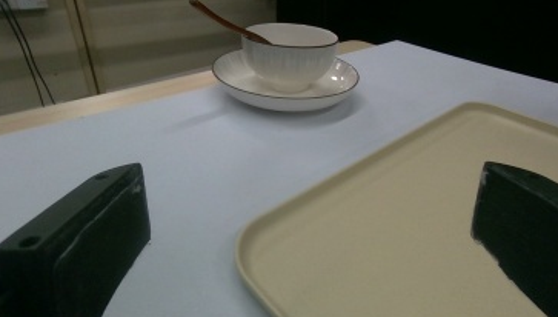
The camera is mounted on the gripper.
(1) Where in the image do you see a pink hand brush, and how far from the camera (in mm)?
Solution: Pink hand brush not found
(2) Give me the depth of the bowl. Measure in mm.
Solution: 348 mm
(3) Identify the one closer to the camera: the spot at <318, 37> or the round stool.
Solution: Round stool not visible
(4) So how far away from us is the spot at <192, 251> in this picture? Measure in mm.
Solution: 211 mm
